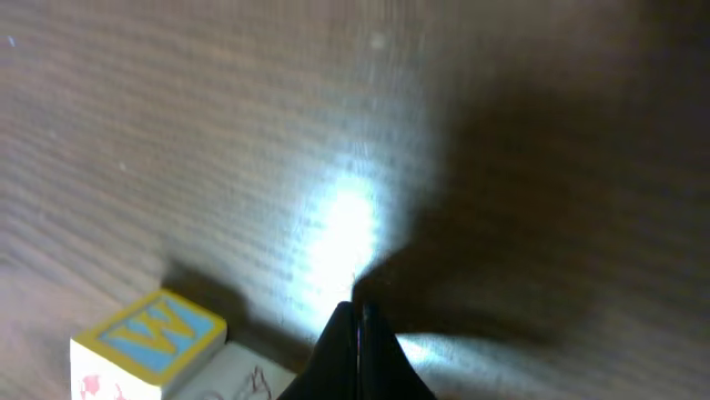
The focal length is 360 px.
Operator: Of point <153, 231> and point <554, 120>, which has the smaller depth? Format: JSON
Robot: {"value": "point <554, 120>"}
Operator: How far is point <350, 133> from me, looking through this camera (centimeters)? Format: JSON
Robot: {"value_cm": 8.6}
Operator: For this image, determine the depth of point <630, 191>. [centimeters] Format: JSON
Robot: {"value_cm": 7.1}
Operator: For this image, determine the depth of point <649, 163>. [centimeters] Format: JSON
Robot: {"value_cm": 6.8}
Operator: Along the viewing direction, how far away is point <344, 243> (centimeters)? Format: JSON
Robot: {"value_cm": 9.5}
